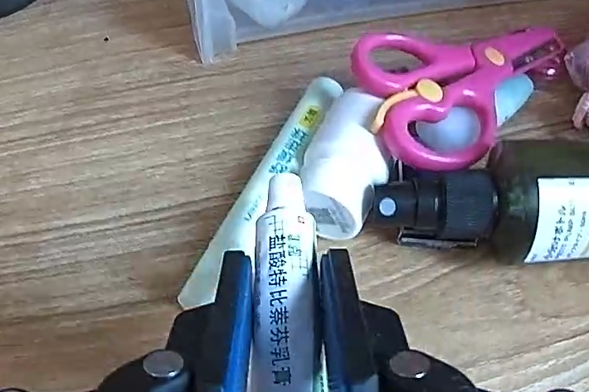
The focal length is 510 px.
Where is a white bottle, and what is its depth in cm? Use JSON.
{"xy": [346, 162], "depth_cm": 15.9}
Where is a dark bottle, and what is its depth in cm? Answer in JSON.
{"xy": [544, 199], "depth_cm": 13.4}
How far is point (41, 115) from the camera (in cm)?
21.3
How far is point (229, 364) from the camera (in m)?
0.075
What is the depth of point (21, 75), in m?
0.233
